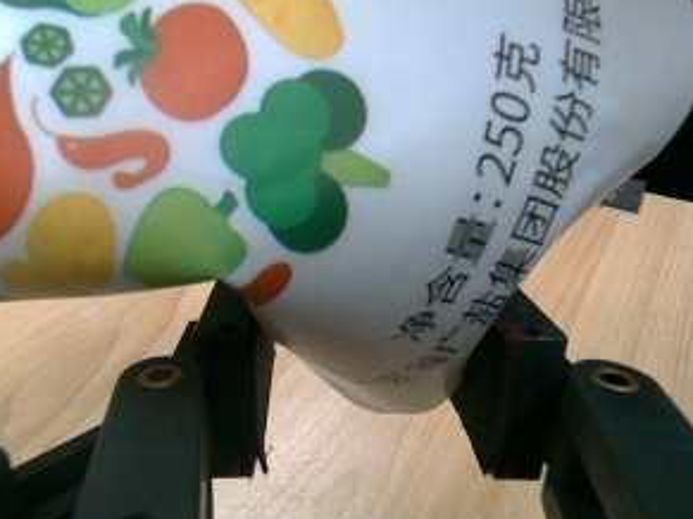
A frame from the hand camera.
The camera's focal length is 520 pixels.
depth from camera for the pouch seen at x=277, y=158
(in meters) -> 0.056 m
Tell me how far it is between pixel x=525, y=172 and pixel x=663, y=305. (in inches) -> 9.0 in
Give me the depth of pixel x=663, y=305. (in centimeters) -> 25.2 cm
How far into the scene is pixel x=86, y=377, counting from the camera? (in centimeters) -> 20.5 cm
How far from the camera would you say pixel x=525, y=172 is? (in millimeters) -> 64 mm
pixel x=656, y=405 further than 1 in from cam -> yes
